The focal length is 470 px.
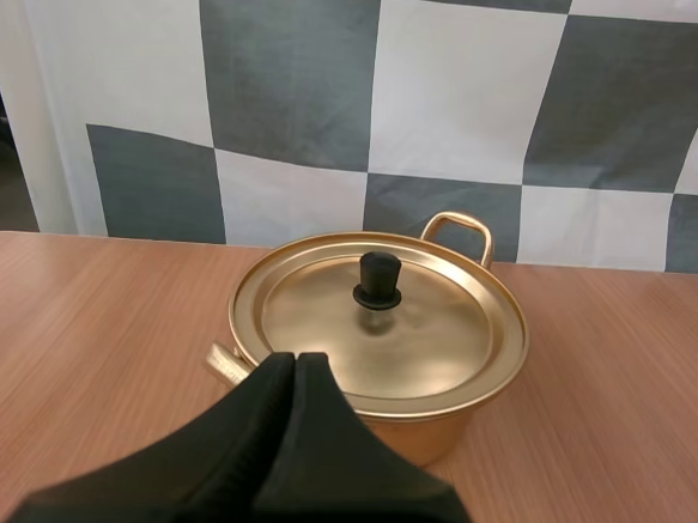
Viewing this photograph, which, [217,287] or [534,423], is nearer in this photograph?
[534,423]

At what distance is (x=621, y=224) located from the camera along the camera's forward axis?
0.469 meters

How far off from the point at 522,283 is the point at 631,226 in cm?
13.9

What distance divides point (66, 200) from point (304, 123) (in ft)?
1.031

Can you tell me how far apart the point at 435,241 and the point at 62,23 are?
40.8 centimetres

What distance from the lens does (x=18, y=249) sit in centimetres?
42.5

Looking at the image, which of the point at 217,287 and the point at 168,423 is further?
the point at 217,287

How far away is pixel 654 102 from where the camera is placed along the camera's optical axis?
0.418 metres

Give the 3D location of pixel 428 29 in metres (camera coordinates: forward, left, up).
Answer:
(0.403, -0.069, 0.204)

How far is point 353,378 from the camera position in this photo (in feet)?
0.720

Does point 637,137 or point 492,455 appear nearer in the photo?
point 492,455

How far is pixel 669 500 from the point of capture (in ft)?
0.836

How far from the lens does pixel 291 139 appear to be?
0.437 metres

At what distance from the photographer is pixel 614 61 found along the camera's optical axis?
1.302 feet

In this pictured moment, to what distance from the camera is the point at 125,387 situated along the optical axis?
0.296 metres

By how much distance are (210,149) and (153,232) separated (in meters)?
0.144

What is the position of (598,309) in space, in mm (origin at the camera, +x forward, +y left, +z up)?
(409, -219, -42)
